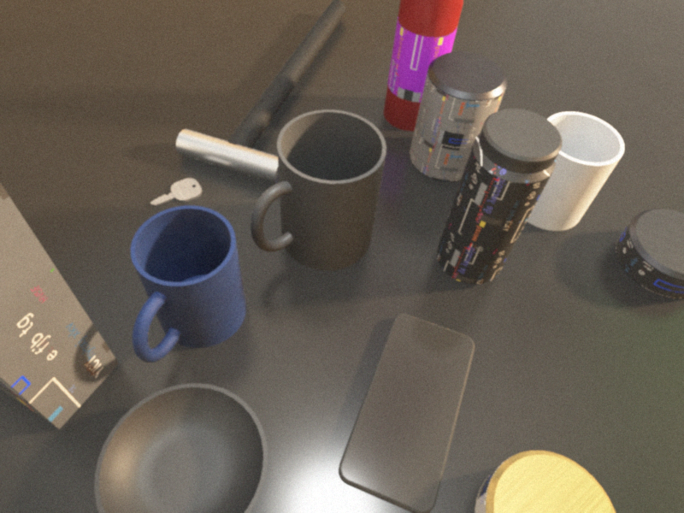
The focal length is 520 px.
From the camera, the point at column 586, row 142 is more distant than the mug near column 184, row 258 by 0.07 m.
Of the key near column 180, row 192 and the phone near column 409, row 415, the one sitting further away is the key.
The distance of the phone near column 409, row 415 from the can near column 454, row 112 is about 0.27 m.
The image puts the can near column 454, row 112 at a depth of 0.47 m.
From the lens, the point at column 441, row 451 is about 0.37 m away.
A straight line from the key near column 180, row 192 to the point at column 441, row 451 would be 0.34 m long.
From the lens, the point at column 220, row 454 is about 0.37 m away.
